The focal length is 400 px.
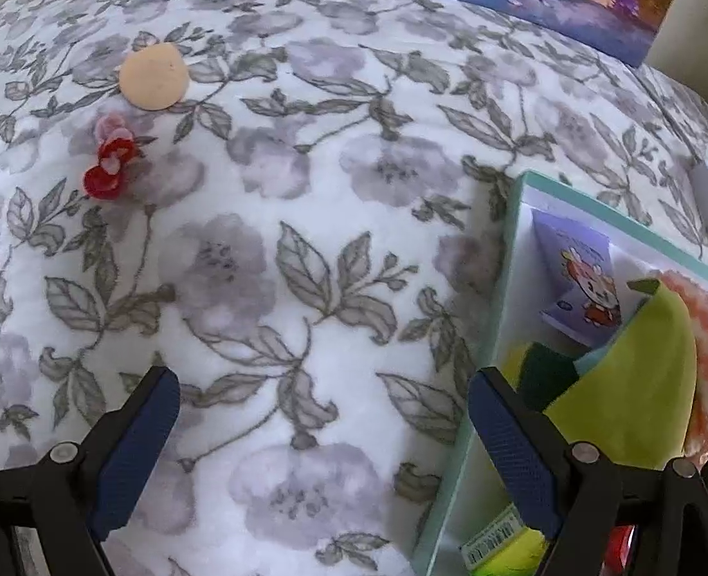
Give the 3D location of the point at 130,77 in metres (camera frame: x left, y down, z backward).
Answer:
(0.150, -0.142, -0.209)

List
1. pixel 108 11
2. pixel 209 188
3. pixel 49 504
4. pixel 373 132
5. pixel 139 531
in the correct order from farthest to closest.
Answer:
pixel 108 11 > pixel 373 132 > pixel 209 188 > pixel 139 531 > pixel 49 504

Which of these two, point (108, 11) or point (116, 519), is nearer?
point (116, 519)

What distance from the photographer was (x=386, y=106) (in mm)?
259

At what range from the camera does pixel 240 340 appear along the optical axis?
197 mm

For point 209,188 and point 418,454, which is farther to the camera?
point 209,188

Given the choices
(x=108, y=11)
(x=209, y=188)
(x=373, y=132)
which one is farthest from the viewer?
(x=108, y=11)

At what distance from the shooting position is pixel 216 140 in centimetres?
23.6

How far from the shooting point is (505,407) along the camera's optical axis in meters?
0.096

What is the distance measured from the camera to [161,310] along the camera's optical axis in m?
0.197

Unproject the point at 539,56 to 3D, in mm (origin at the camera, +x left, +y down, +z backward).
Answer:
(-189, -223, -310)

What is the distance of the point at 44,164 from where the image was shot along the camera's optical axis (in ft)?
0.711

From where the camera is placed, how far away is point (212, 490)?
0.557 feet

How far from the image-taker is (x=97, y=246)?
20.4 centimetres

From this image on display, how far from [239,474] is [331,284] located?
11.1 centimetres

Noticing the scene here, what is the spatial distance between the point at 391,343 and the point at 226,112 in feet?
0.620

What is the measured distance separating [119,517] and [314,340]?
142 mm

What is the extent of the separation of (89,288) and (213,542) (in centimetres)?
15.9

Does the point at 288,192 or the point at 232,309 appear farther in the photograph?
the point at 288,192

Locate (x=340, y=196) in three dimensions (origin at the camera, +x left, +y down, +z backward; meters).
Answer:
(0.008, -0.054, -0.231)

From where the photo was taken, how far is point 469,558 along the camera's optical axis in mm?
146

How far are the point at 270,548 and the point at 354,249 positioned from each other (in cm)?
16.7

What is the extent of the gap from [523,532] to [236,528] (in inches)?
5.28
